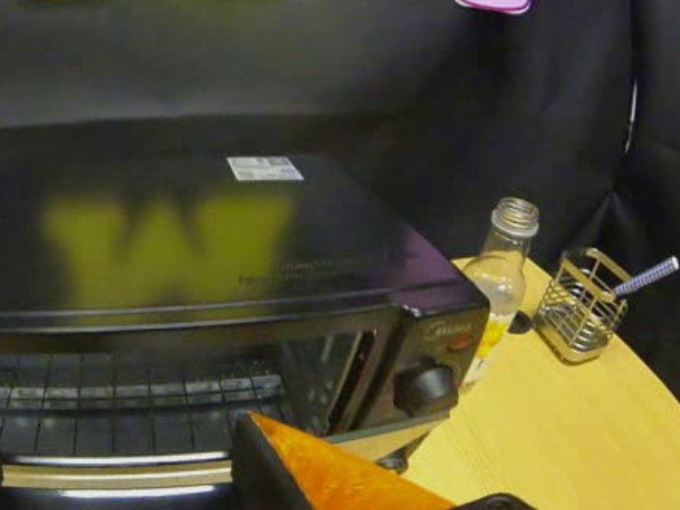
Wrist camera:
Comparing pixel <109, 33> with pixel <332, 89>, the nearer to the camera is pixel <109, 33>.
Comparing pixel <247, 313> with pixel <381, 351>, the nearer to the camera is pixel <247, 313>.
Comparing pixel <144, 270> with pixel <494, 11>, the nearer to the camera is pixel <144, 270>.
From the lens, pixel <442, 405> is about 9.3 inches away.
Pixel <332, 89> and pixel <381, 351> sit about 16.7 inches from each other.
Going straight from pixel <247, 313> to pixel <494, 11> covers 25.0 inches.
